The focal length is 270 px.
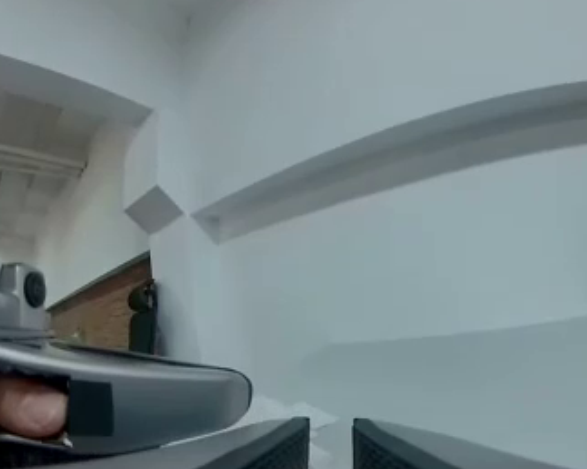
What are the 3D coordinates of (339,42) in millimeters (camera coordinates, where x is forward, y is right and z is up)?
(1063, 169, 817)

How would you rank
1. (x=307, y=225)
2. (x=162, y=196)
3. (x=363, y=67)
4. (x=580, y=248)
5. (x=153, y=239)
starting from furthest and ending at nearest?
(x=153, y=239) → (x=162, y=196) → (x=307, y=225) → (x=363, y=67) → (x=580, y=248)

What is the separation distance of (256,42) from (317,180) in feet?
2.78

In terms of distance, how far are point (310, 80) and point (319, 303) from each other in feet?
3.09

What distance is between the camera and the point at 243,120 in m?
1.30

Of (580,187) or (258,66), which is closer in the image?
(580,187)

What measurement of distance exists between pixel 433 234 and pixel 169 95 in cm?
166.2

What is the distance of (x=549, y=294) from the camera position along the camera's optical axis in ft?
2.13

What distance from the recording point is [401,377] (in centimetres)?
86.0

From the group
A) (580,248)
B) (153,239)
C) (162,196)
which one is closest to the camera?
(580,248)

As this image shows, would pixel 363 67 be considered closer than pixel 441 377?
No

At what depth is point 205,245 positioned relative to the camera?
57.12 inches

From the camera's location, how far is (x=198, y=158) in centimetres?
145.9

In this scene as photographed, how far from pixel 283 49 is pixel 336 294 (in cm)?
115.9

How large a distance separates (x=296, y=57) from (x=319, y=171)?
55.0 centimetres

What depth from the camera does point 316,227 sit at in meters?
1.19

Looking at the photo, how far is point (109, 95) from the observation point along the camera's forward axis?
4.295ft

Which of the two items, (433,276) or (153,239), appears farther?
(153,239)

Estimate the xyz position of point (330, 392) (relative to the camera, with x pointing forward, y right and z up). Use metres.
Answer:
(1.026, 0.146, -0.665)

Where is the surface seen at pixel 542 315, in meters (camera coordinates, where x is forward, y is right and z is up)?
(0.650, 0.814, -0.237)

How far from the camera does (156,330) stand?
1.41 metres

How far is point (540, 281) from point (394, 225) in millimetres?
560

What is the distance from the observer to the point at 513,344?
64.2cm
